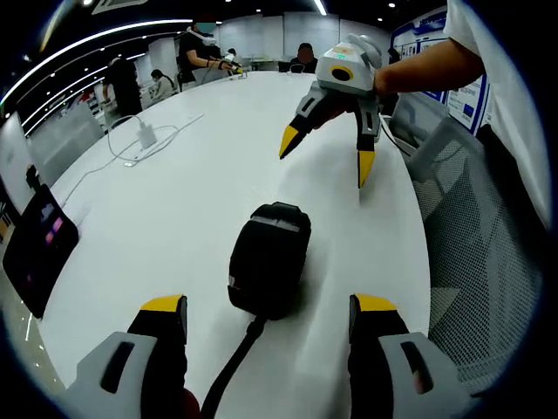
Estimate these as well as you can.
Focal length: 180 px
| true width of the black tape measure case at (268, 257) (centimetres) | 4.2 |
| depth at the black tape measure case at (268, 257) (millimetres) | 103 |
